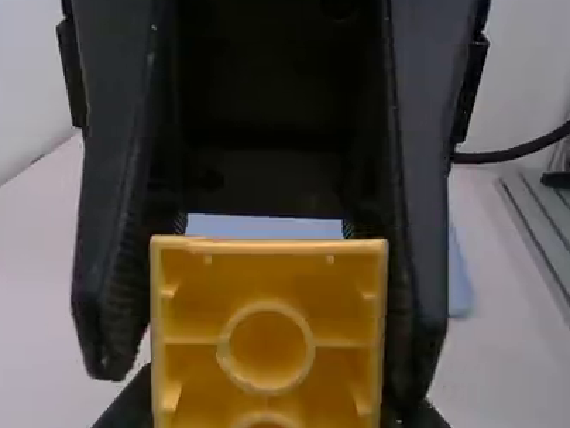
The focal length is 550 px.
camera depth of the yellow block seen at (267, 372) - 73 mm
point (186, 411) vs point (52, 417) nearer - point (186, 411)
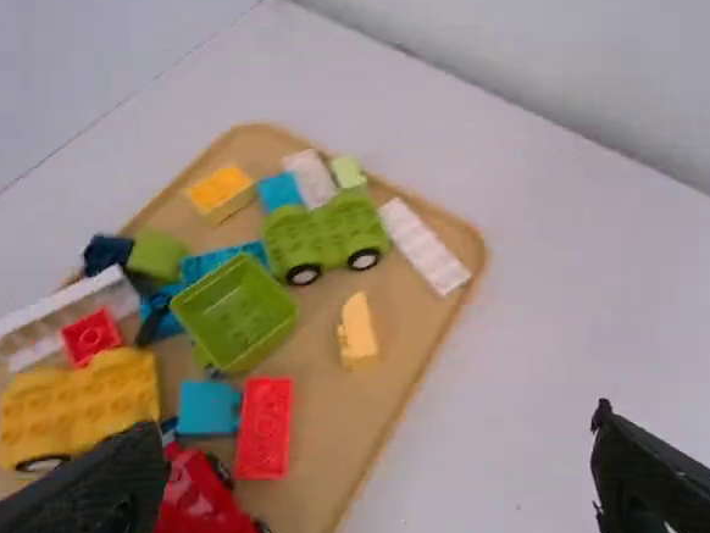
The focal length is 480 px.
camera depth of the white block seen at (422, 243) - 392 mm
